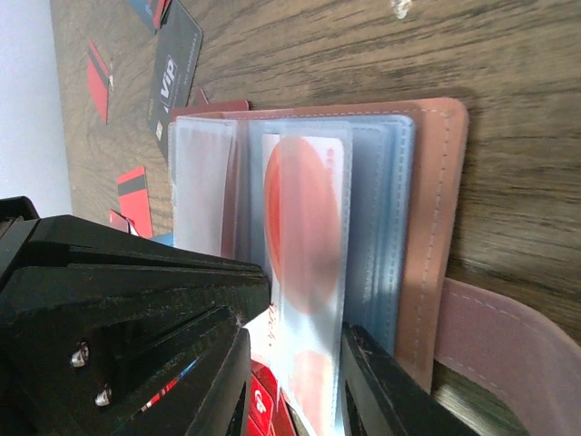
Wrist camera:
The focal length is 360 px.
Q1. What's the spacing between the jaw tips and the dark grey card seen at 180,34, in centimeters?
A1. 17.1 centimeters

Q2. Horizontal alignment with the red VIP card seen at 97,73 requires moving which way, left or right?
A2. Left

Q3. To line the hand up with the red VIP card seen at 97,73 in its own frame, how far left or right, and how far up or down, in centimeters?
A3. Left by 19.6 centimeters; up by 5.4 centimeters

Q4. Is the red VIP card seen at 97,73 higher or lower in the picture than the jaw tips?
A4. Higher

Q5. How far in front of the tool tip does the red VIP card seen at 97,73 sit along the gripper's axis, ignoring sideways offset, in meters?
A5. 0.304 meters

